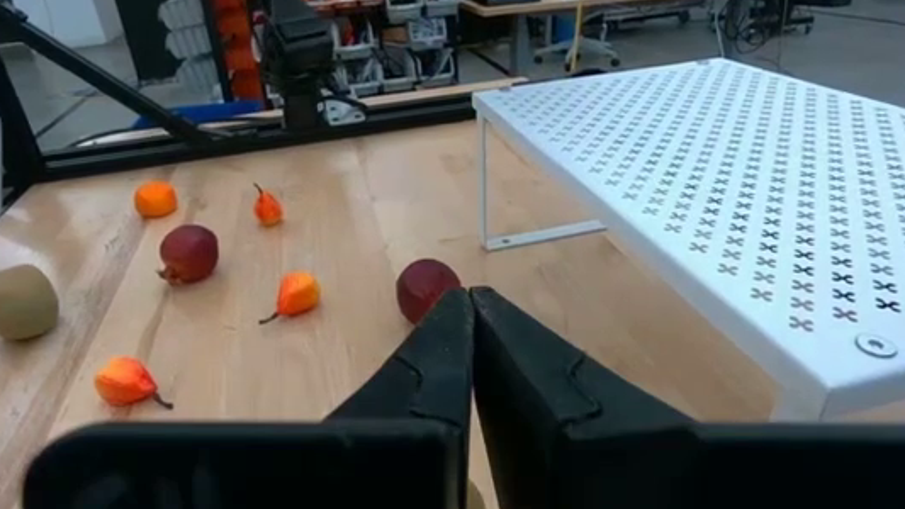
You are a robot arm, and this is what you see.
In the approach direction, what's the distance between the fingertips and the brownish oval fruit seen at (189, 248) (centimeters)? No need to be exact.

32 cm in the pointing direction.

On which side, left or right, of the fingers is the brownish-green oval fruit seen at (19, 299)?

left

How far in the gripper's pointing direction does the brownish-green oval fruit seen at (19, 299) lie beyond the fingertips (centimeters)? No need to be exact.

Still 26 cm.

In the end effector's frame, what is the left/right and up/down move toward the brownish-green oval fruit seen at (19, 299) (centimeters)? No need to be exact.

Go 30 cm to the left and 15 cm down.

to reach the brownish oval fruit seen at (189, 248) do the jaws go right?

No.

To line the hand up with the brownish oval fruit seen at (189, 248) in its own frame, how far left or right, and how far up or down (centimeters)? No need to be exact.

The sideways and vertical offset from the gripper's axis to the brownish oval fruit seen at (189, 248) is 20 cm to the left and 13 cm down.

